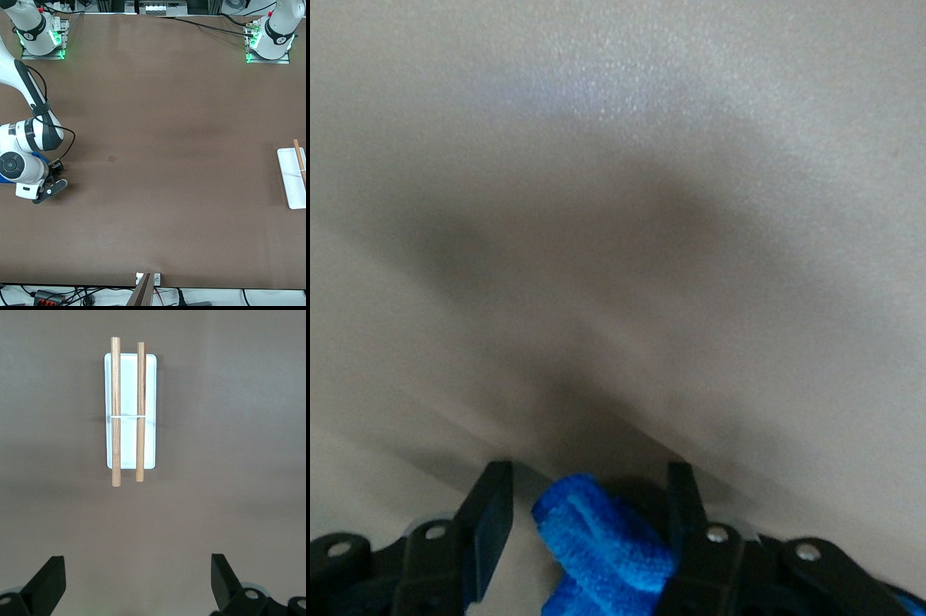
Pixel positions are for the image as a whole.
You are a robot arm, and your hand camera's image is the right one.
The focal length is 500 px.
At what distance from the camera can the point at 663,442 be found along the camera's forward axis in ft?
0.489

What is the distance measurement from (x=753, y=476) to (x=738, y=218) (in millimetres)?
79

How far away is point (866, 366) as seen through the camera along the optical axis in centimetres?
14.0

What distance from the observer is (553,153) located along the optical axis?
0.417 feet

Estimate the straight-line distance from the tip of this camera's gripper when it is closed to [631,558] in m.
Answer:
0.033

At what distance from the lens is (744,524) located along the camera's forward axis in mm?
155

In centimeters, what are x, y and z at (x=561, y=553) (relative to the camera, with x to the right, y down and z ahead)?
(-1.6, 6.9, 13.9)

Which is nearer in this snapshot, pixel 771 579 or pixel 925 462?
pixel 771 579

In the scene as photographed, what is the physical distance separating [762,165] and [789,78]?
2.1cm

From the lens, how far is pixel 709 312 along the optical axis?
0.137 meters

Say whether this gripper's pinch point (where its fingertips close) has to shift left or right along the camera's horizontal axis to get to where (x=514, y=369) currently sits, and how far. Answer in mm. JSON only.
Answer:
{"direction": "left", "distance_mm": 21}

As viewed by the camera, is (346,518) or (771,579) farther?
(346,518)

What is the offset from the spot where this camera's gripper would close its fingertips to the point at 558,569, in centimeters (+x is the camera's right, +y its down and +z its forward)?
(-1.1, 2.6, 0.0)

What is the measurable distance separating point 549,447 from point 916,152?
0.424ft

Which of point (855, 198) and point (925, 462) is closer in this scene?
point (855, 198)

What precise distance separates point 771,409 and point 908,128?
0.082 metres

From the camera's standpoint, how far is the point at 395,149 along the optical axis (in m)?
0.129

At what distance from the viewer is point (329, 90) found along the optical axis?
0.411 ft

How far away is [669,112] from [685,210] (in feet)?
0.080

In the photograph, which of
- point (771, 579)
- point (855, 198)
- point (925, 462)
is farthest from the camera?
point (925, 462)

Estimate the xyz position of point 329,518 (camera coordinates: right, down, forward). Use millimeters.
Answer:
(-94, 69, 162)

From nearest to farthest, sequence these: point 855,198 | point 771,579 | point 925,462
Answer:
point 771,579 → point 855,198 → point 925,462

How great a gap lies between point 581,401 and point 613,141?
0.073 meters

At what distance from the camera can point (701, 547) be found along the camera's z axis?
109mm

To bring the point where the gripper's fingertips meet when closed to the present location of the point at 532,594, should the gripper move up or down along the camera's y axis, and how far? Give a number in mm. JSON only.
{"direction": "down", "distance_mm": 36}

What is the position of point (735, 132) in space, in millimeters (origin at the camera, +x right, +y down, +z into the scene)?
(29, -44, 124)

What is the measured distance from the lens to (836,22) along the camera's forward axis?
0.116 meters
